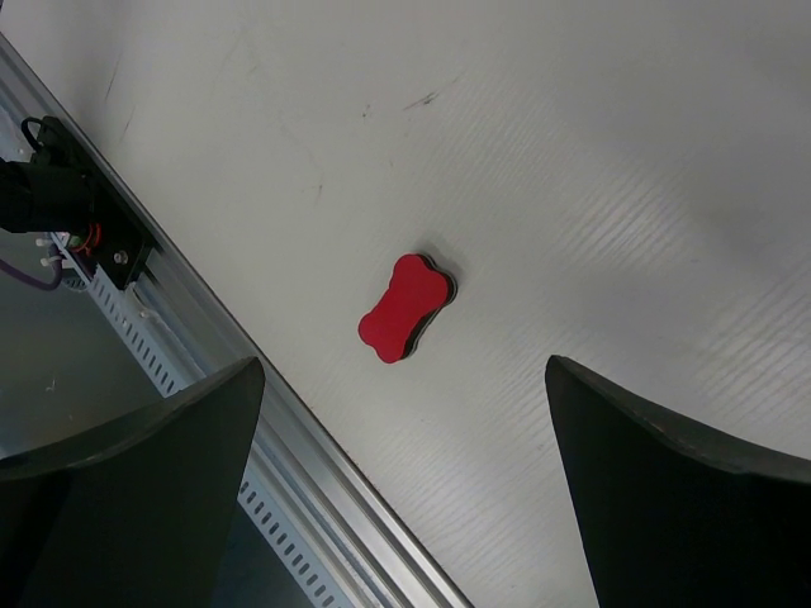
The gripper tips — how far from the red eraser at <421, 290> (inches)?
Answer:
6.4 inches
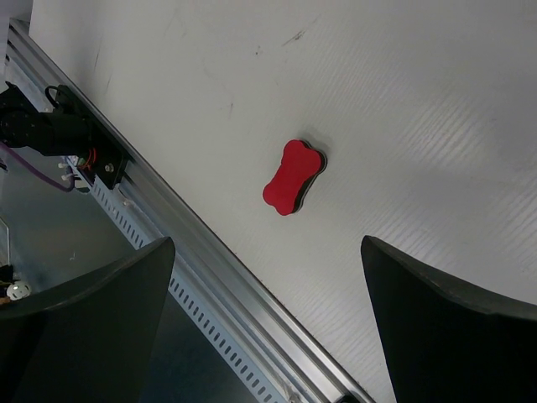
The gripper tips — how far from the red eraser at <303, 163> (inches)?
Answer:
6.6 inches
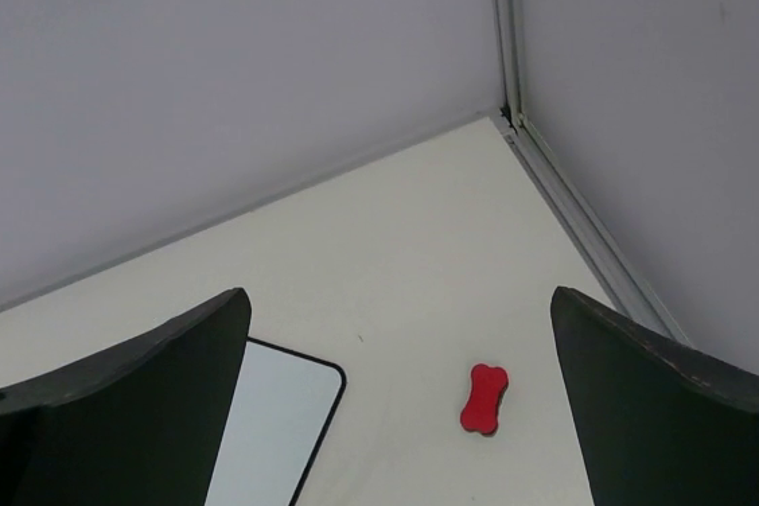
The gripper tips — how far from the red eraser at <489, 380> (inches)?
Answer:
17.5 inches
